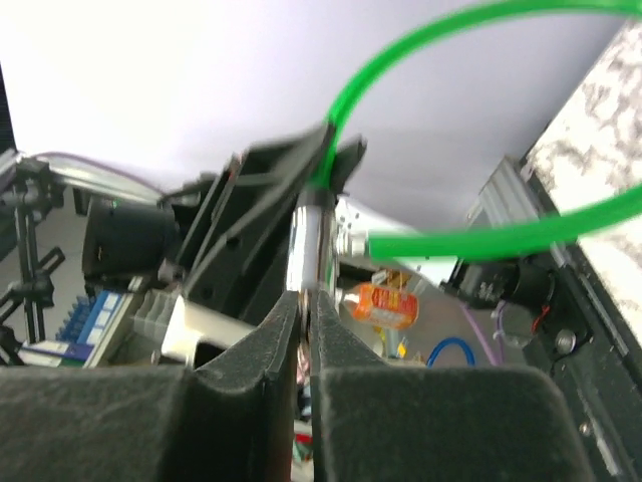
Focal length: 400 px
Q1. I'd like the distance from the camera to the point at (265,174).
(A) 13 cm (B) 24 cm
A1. B

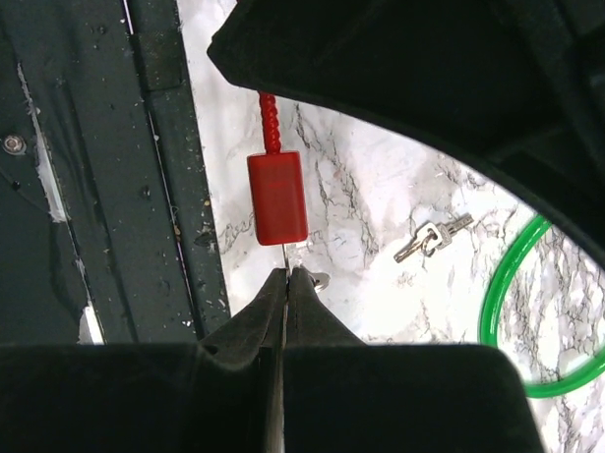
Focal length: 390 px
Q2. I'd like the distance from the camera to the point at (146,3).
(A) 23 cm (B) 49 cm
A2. A

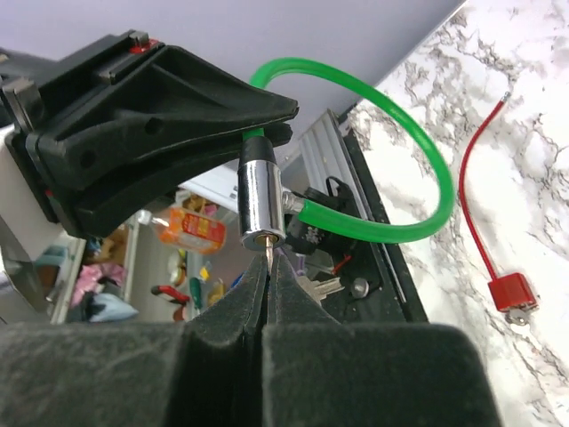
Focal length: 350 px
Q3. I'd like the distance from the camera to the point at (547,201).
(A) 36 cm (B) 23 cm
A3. A

